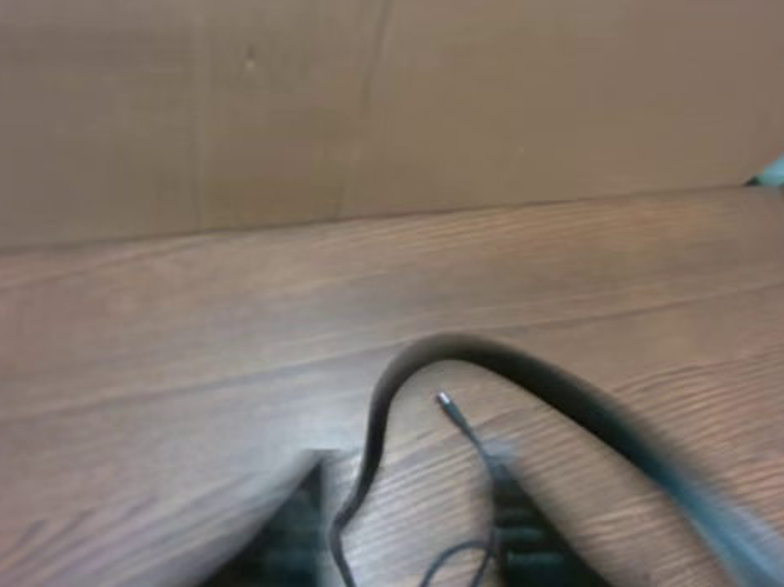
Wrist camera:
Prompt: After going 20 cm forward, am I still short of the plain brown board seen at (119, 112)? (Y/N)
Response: Y

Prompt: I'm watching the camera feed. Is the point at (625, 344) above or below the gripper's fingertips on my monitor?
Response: In the photo, the point at (625, 344) is above the gripper's fingertips.

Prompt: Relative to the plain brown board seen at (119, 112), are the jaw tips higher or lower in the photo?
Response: The jaw tips are lower in the photo.

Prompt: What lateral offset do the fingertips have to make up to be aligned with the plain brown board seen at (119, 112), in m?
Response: For the plain brown board seen at (119, 112): 0.233 m to the left.

